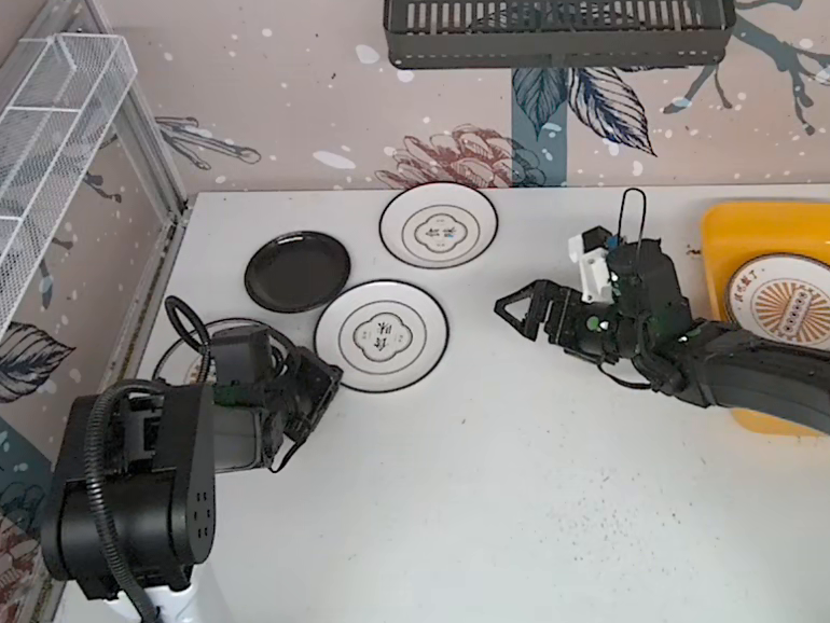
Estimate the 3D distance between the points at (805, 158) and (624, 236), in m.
0.49
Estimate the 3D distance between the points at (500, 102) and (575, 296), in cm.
40.7
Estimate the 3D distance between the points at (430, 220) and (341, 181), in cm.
17.2
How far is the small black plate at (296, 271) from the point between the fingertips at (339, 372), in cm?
19.2
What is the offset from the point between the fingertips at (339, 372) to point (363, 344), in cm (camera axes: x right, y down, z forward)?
2.7, -3.3, 3.0
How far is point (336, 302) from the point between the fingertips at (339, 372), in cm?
10.5
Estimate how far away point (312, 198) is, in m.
1.23
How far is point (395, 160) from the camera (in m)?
1.23
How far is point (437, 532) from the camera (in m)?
0.89
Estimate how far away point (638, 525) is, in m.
0.89
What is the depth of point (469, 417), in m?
0.98
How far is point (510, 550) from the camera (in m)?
0.88
